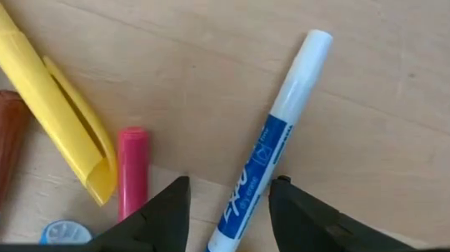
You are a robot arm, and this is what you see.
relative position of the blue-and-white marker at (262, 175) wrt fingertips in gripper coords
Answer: 0.9 centimetres right, 1.0 centimetres up, 0.3 centimetres back
